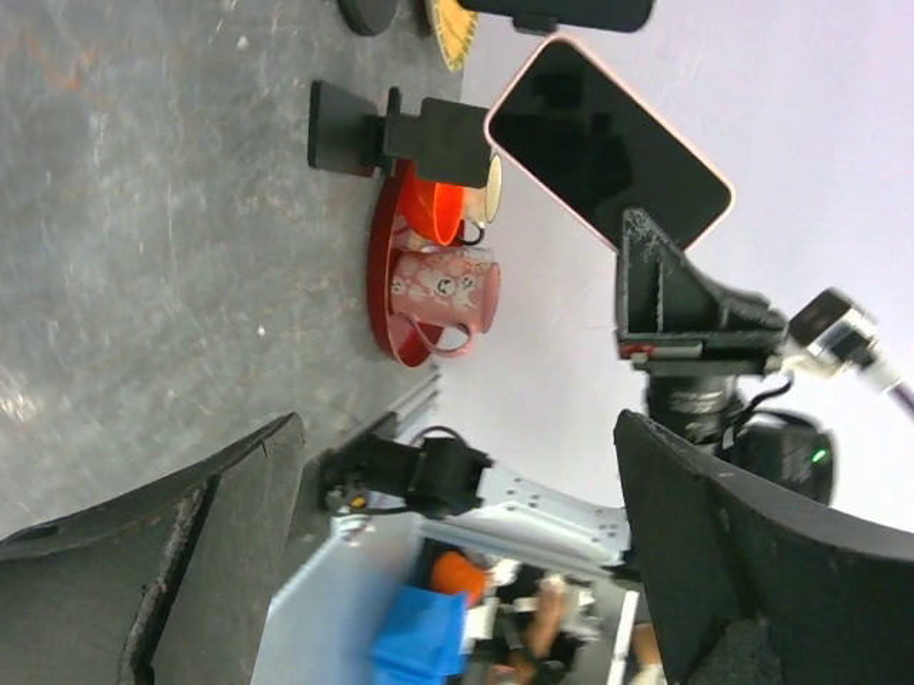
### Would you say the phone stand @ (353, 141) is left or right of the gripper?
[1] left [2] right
[1] left

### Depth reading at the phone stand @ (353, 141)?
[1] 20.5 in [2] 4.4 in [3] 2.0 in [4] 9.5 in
[1] 20.5 in

